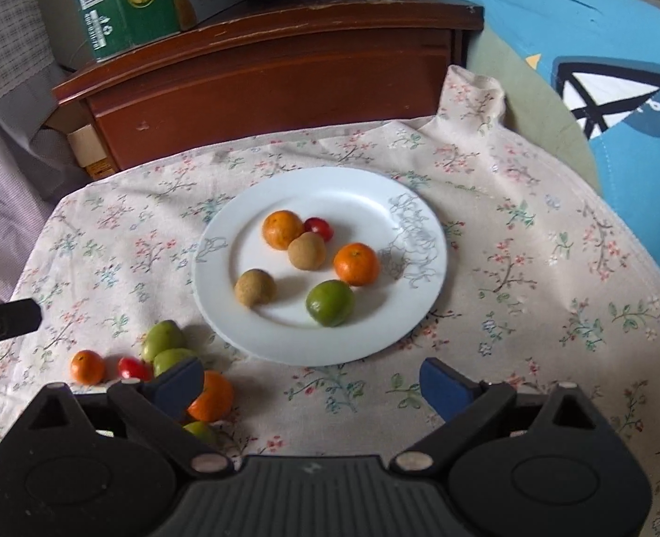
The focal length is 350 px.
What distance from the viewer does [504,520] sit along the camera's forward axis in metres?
0.04

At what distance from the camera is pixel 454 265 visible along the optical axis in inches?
10.38

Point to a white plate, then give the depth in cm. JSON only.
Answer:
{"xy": [362, 197], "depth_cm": 31.5}

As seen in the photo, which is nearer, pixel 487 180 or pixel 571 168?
pixel 571 168

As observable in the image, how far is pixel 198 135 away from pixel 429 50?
287mm

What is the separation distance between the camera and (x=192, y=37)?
26.9 centimetres

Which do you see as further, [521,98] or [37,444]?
[521,98]

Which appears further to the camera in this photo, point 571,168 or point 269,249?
point 269,249

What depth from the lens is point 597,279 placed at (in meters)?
0.19

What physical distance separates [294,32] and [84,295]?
0.33 m

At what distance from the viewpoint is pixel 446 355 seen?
0.711 ft

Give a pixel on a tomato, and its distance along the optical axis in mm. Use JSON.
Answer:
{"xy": [134, 368], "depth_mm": 217}

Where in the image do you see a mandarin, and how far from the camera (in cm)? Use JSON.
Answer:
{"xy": [218, 396], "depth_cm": 19.5}

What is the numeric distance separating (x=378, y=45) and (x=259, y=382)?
1.123 feet

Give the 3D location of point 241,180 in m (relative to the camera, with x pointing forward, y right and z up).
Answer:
(0.359, -0.094, 0.095)

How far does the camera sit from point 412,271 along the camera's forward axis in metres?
0.26

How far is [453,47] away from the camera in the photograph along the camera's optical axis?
0.32 metres

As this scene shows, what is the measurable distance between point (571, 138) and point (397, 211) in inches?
6.42

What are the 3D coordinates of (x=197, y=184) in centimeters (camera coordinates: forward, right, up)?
(36.8, -15.0, 9.6)

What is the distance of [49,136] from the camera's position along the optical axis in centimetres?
42.6
